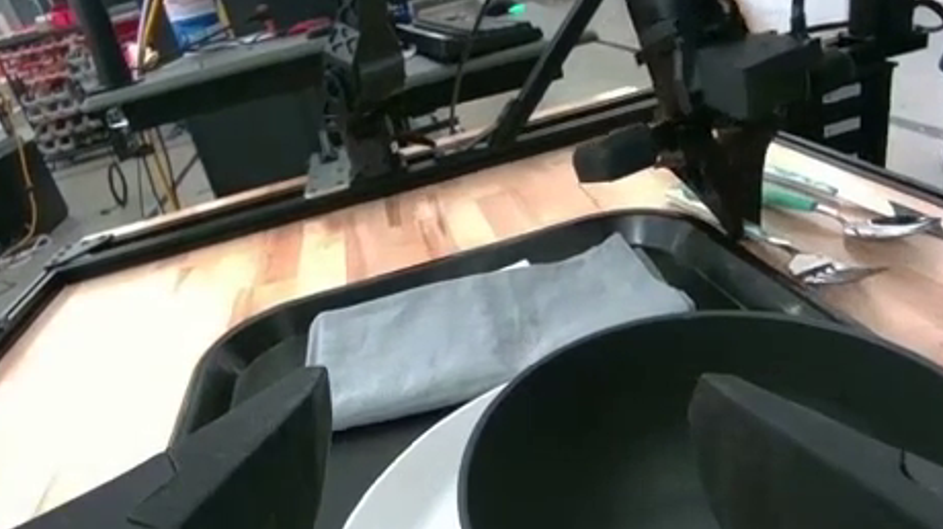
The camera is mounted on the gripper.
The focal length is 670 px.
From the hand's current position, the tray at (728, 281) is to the right.
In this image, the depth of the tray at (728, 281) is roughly 0.420 m.
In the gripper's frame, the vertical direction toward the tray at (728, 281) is down.
